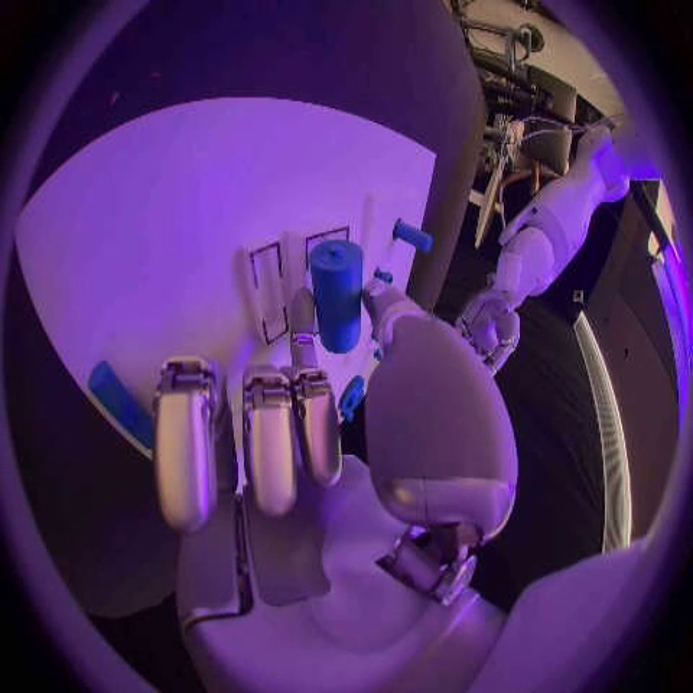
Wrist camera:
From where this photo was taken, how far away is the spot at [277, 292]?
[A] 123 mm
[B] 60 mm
A
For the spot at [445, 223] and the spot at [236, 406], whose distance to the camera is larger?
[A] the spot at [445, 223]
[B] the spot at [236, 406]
A
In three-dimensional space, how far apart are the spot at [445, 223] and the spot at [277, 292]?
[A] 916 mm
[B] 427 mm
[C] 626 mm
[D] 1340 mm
B
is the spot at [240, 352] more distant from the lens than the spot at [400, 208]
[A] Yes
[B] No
B
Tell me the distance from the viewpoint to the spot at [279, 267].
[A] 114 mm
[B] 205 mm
A
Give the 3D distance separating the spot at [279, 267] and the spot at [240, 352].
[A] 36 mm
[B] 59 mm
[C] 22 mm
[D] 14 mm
B
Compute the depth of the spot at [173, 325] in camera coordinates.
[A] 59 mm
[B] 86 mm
B
